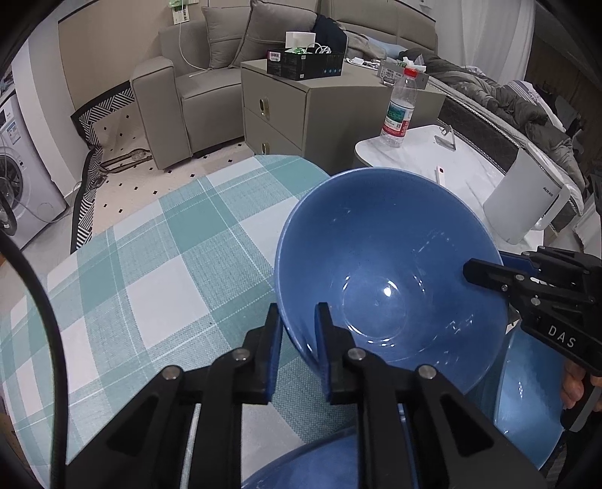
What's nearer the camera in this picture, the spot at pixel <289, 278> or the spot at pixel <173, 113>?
The spot at pixel <289, 278>.
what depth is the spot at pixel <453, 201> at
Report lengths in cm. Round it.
16 cm.
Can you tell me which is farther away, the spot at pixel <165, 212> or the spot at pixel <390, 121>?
The spot at pixel <390, 121>.
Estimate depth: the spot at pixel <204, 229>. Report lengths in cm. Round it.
24 cm.
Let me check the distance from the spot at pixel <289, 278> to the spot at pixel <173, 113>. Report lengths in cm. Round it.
102 cm.
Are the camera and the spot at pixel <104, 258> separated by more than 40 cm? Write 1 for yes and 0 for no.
0
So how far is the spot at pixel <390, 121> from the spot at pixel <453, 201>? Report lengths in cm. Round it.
45 cm.
